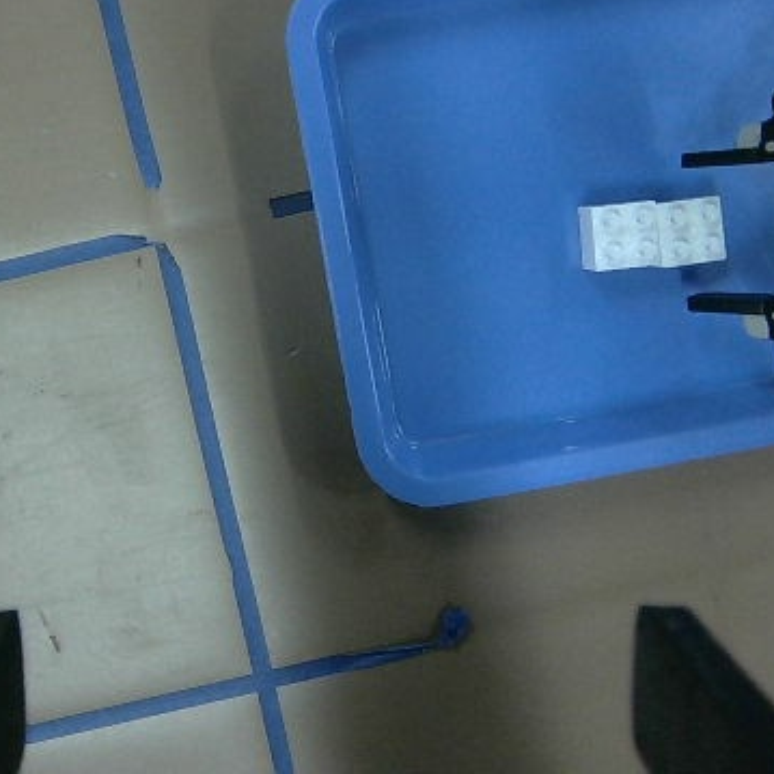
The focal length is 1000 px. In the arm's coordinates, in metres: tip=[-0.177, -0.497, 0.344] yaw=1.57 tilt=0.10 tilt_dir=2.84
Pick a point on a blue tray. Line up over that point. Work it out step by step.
Blue tray: pixel (501, 83)
Going straight down, the gripper lands at: (267, 359)
Gap right in the picture ≈ 0.121 m
Gap up in the picture ≈ 0.137 m
Picture right, in the arm's axes = (cos(yaw), sin(yaw)) = (cos(1.57), sin(1.57)) = (0.001, 1.000)
Picture up, in the arm's axes = (-sin(yaw), cos(yaw)) = (-1.000, 0.001)
Move = gap right × picture right + gap up × picture up = 0.121 × (0.001, 1.000) + 0.137 × (-1.000, 0.001) = (-0.137, 0.121) m
Target = tip + move = (-0.177, -0.497) + (-0.137, 0.121) = (-0.314, -0.376) m
Length of the move = √((-0.137)² + 0.121²) = 0.183 m
Lined up to begin with (within 0.02 m)? 0.183 ≥ 0.02, so no
